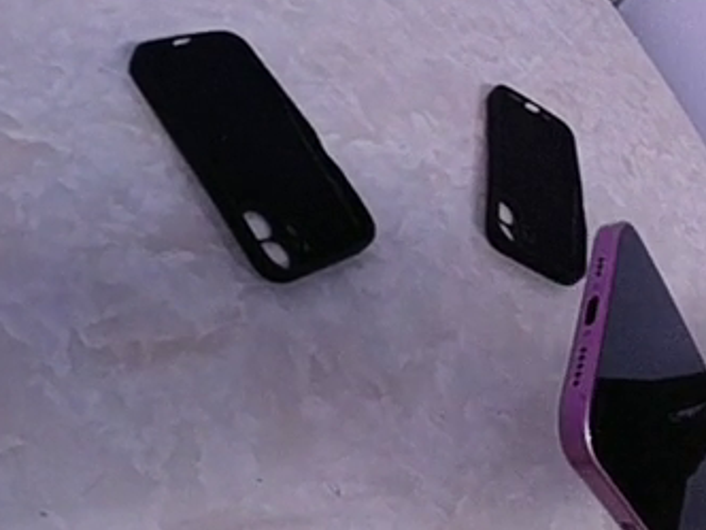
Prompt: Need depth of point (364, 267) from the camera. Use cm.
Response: 38.8 cm

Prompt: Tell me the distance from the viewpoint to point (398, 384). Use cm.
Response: 36.1 cm

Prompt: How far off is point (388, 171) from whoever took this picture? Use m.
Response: 0.435 m

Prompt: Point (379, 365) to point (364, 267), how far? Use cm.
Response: 5.5 cm

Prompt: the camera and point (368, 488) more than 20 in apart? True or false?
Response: false

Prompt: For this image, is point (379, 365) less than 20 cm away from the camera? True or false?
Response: false

